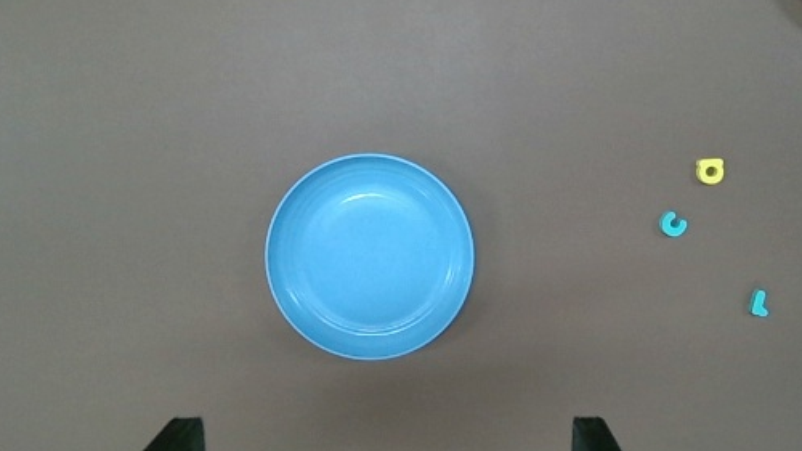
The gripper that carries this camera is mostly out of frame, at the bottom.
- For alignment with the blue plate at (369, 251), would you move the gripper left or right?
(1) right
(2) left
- (2)
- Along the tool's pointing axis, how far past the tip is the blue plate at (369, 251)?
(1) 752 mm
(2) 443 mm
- (2)
